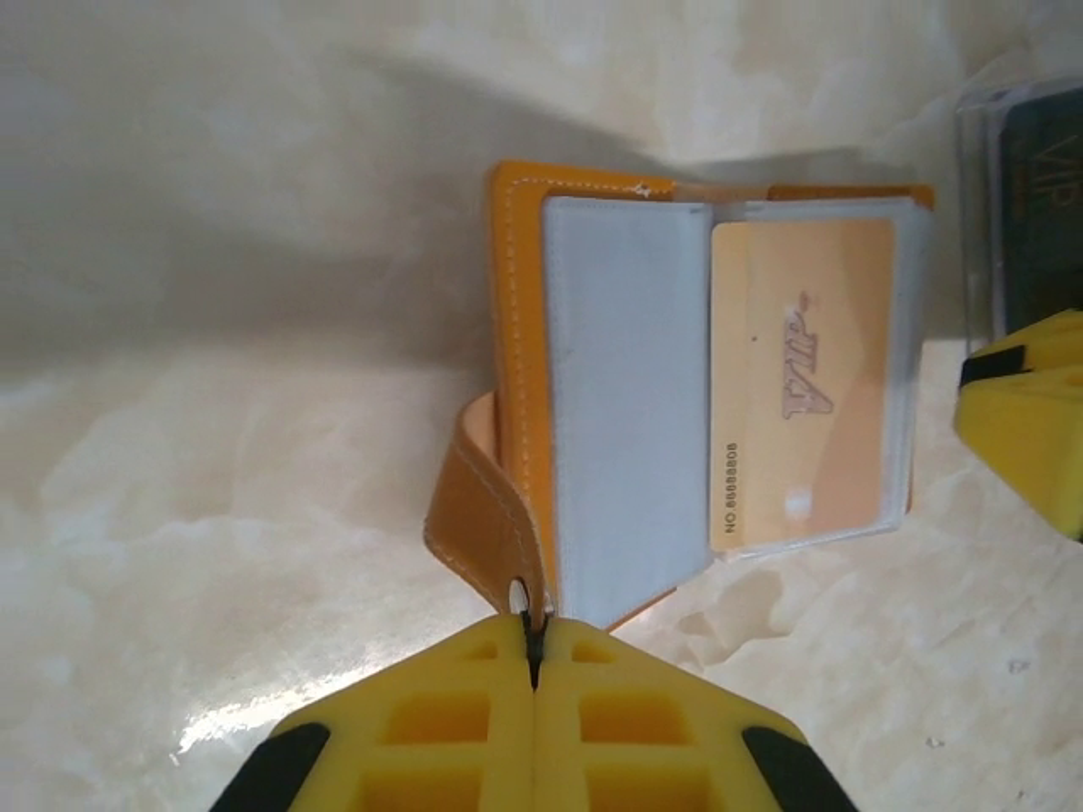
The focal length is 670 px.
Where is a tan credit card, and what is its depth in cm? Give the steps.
Position in the image: (799, 286)
Edge pixels: (803, 220), (803, 537)
Apparent span = 537 - 220 = 317 px
True span ≈ 8.5 cm
Depth = focal length × true span / apparent span = 670 × 8.5 / 317 = 18.0 cm
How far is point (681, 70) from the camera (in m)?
0.166
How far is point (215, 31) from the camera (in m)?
0.125
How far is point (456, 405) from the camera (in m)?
0.157
